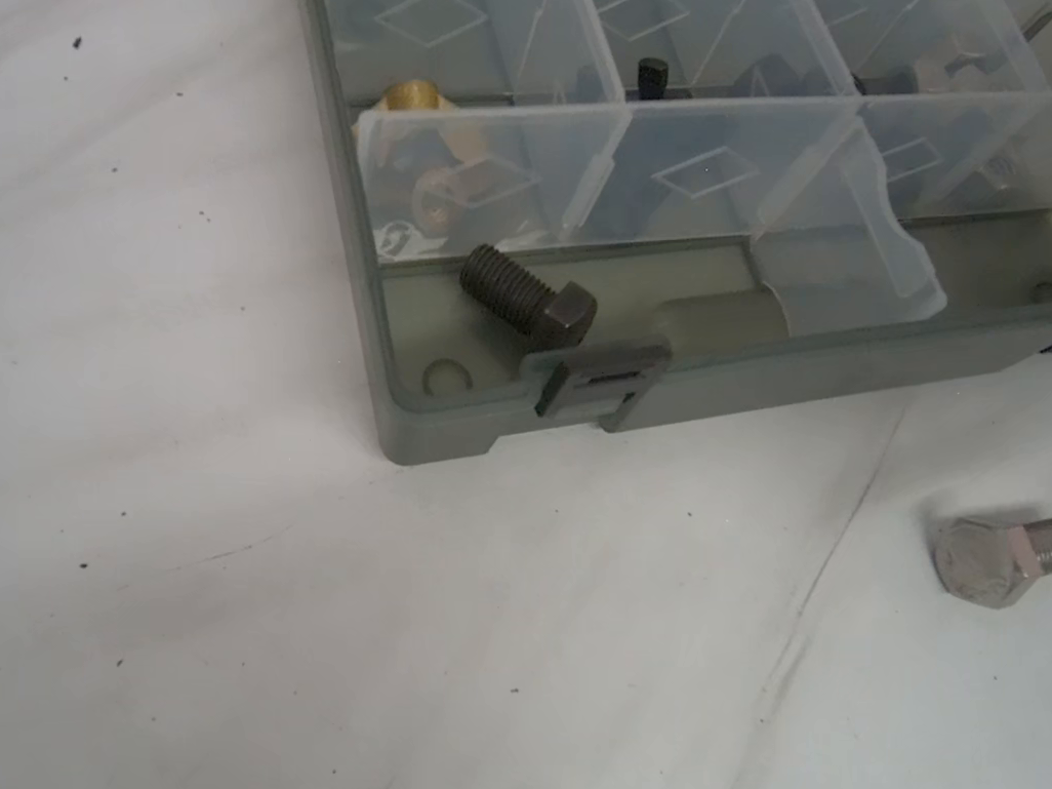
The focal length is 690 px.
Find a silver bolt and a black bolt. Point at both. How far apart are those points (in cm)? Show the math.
Silver bolt: at (988, 556), depth: about 20.1 cm
Black bolt: at (551, 317), depth: about 19.6 cm
Difference across the image: about 14.4 cm
Depth difference = 20.1 - 19.6 = 0.5 cm
Straight-line distance = sqrt(difference across the image^2 + depth difference^2) = sqrt(14.4^2 + 0.5^2) = 14.4 cm
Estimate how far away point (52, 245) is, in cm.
20.6
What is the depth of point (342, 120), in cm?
17.6
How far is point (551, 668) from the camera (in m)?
0.190
